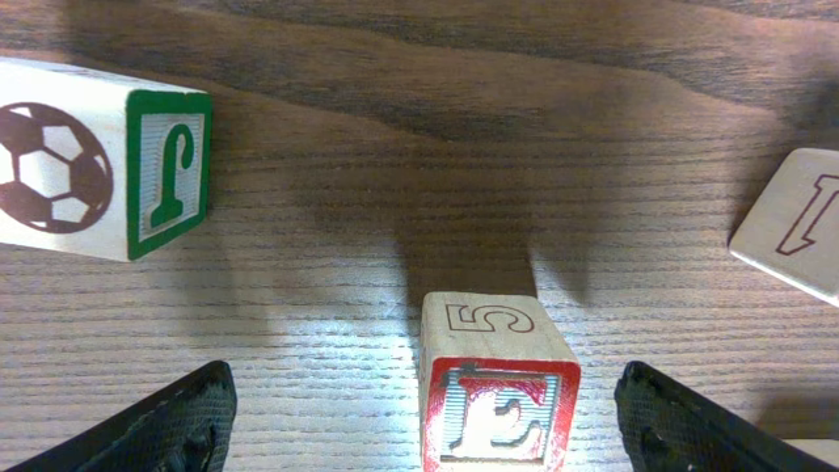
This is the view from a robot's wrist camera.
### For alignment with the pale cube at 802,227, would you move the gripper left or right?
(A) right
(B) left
A

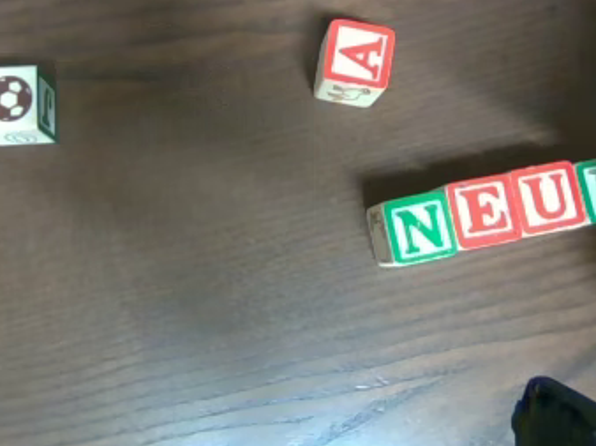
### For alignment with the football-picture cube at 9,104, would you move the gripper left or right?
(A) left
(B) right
A

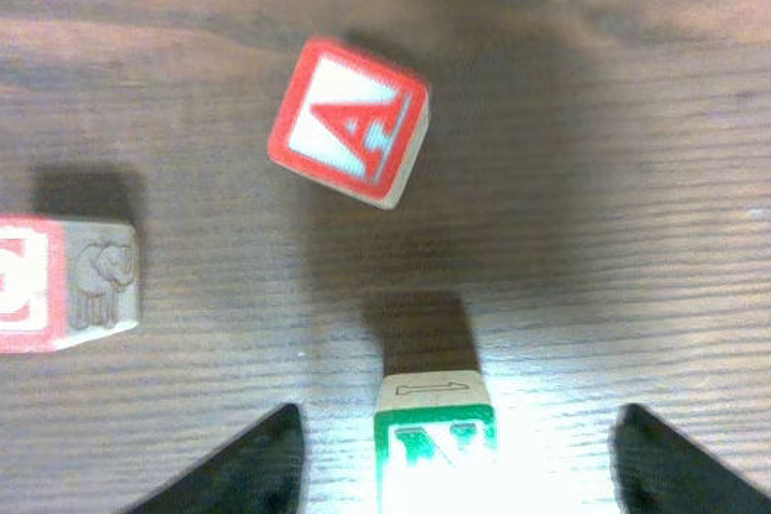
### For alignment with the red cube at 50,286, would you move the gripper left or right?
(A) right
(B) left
B

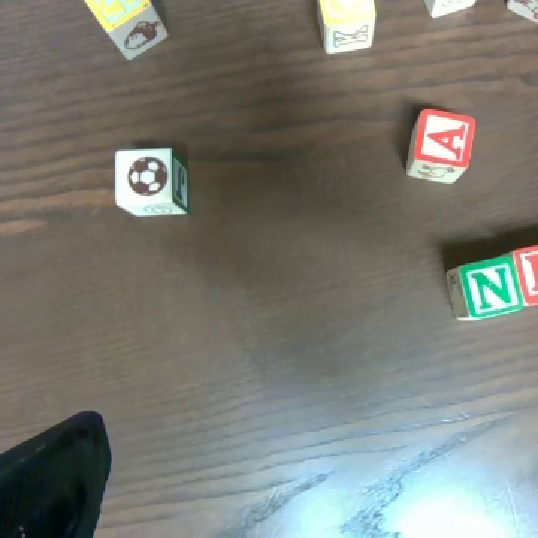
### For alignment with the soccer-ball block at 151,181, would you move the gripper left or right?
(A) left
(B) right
A

